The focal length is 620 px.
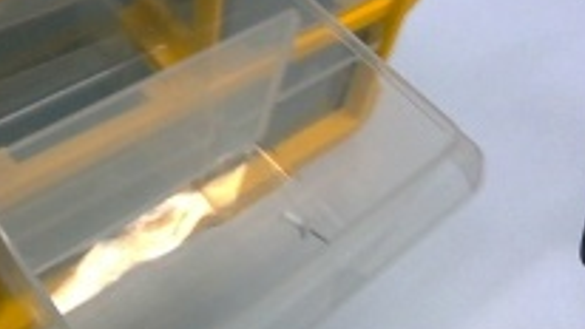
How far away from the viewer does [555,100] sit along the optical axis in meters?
0.489

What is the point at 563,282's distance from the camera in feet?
1.285

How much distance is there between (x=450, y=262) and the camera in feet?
1.262

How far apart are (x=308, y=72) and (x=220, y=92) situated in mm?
33

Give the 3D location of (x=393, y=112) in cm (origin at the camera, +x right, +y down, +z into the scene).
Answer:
(3.0, -1.6, 19.3)

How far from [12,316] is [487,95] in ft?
1.187

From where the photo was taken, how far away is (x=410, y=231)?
166 mm

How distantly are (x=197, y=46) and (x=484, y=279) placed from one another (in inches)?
8.92

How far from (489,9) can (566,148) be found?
0.503 ft

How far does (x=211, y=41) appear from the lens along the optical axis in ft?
0.838

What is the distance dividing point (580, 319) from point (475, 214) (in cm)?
8.1

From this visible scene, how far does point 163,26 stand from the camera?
10.61 inches

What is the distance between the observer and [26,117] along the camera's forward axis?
237mm

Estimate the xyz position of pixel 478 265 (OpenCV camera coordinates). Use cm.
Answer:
(10.9, 5.9, 38.7)

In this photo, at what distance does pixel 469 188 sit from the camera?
178 millimetres

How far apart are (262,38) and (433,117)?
6.2 cm

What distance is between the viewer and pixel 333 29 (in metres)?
0.195

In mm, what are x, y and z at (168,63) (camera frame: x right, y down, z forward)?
(-57, -47, 278)
